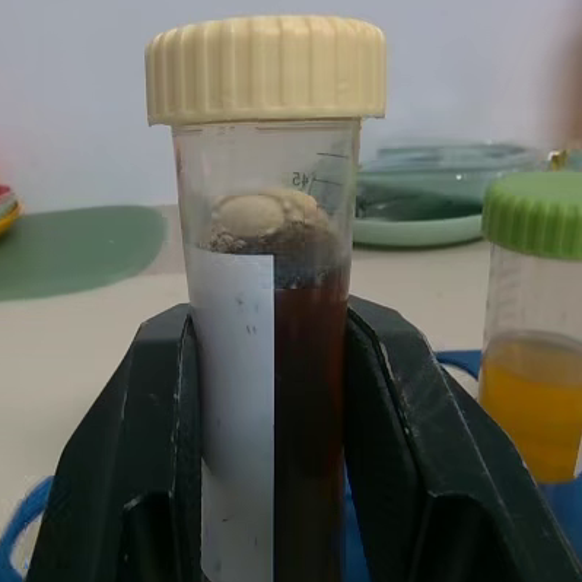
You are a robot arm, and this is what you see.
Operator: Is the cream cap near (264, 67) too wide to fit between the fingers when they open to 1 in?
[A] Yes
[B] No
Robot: B
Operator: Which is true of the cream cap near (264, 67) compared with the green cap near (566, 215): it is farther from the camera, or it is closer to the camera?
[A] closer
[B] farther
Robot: A
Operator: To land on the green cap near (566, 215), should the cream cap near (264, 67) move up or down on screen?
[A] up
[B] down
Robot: B
